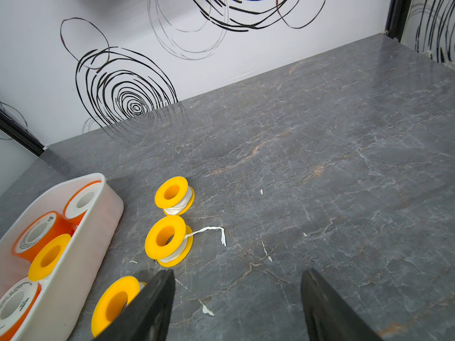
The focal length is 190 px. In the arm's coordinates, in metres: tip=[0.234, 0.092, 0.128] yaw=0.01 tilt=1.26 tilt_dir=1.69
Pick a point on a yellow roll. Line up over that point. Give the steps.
Yellow roll: pixel (126, 288)
Spot straight below the gripper: (282, 322)
Offset right in the picture ≈ -0.173 m
Offset up in the picture ≈ 0.033 m
Picture right, in the arm's axes = (cos(yaw), sin(yaw)) = (cos(0.01), sin(0.01)) = (1.000, 0.010)
Picture up, in the arm's axes = (-sin(yaw), cos(yaw)) = (-0.010, 1.000)
Move = offset right * picture right + offset up * picture up = -0.173 * (1.000, 0.010) + 0.033 * (-0.010, 1.000) = (-0.173, 0.031) m
New position = tip + move = (0.234, 0.092) + (-0.173, 0.031) = (0.061, 0.123) m
Length of the move = sqrt((-0.173)^2 + 0.031^2) = 0.176 m
Lined up before moving (within 0.02 m)? 0.176 >= 0.02, so no
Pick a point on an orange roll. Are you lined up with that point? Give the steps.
Orange roll: pixel (50, 225)
Spot straight below the gripper: (282, 322)
Offset right in the picture ≈ -0.334 m
Offset up in the picture ≈ 0.119 m
Picture right, in the arm's axes = (cos(yaw), sin(yaw)) = (cos(0.01), sin(0.01)) = (1.000, 0.010)
Picture up, in the arm's axes = (-sin(yaw), cos(yaw)) = (-0.010, 1.000)
Move = offset right * picture right + offset up * picture up = -0.334 * (1.000, 0.010) + 0.119 * (-0.010, 1.000) = (-0.335, 0.116) m
New position = tip + move = (0.234, 0.092) + (-0.335, 0.116) = (-0.101, 0.208) m
Length of the move = sqrt((-0.335)^2 + 0.116^2) = 0.355 m
Lined up (within 0.02 m)? 0.355 >= 0.02, so no
